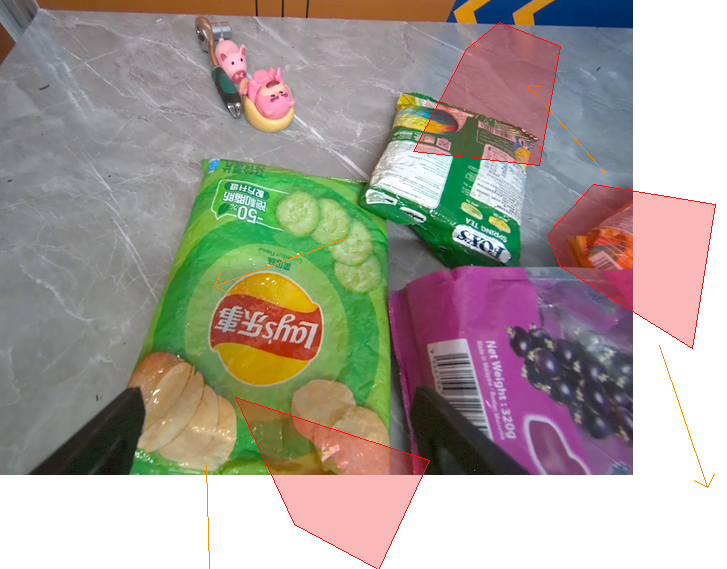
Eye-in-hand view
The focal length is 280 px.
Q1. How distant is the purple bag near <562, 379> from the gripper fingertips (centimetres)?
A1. 15.8

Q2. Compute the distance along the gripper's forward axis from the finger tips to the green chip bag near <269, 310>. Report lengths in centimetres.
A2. 10.3

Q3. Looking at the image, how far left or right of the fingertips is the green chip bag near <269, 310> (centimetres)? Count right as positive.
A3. -0.5

